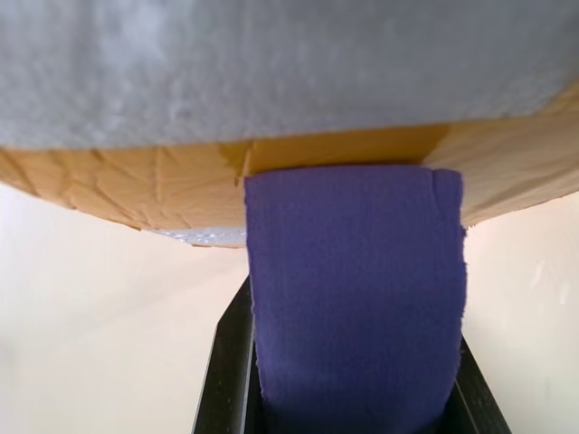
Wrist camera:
How far away does the point @ x=353, y=298 sit from the point where this was shot? (Unit: cm) Looks like 5.4 cm.
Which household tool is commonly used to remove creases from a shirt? A clothes iron
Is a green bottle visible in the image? No, there is none.
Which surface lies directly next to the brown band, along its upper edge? A grey surface
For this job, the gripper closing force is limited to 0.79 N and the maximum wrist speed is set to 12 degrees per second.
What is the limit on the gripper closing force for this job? The gripper closing force is limited to 0.79 N.
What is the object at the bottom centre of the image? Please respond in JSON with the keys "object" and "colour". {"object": "fabric-like padded gripper finger", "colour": "purple"}
